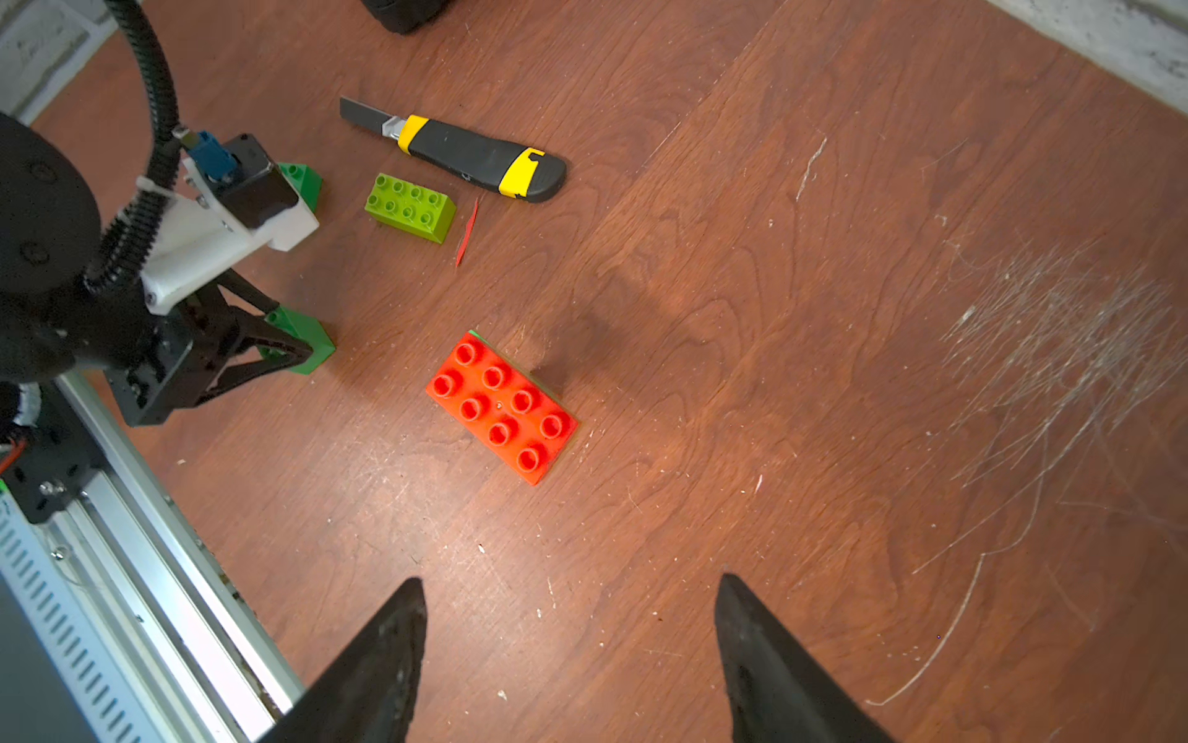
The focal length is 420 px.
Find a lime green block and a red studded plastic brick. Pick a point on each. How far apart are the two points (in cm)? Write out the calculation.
Lime green block: at (410, 207), depth: about 32.0 cm
Red studded plastic brick: at (480, 388), depth: about 18.0 cm
Difference in the image plane: about 14.8 cm
Depth difference = 32.0 - 18.0 = 14.0 cm
Straight-line distance = sqrt(difference in the image plane^2 + depth difference^2) = sqrt(14.8^2 + 14.0^2) = 20.4 cm
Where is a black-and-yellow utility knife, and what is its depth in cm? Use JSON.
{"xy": [501, 166], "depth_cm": 32.2}
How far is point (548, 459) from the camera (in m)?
0.173
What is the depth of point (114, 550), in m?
0.334
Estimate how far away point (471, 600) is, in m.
0.299
